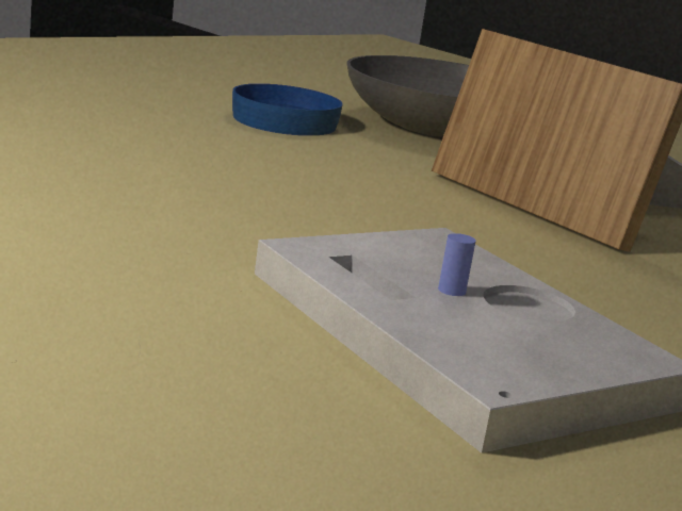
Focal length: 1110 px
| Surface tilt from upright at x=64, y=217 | 90° |
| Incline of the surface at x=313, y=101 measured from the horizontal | 84° |
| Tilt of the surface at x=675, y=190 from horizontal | 90° |
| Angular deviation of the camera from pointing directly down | 71° |
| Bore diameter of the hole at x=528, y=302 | 4 cm |
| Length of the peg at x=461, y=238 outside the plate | 3 cm |
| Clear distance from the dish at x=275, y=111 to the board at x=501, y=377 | 26 cm |
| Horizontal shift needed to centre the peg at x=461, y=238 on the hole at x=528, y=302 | 4 cm |
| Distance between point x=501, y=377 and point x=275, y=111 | 45 cm |
